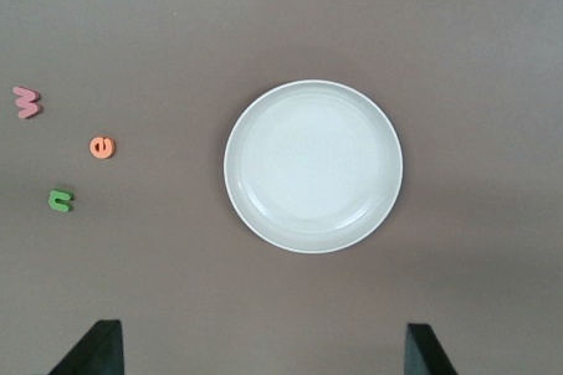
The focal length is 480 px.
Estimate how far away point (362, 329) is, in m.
0.603
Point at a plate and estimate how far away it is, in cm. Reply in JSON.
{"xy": [312, 150], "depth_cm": 55.0}
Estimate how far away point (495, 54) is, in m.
0.527
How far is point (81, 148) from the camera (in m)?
0.558
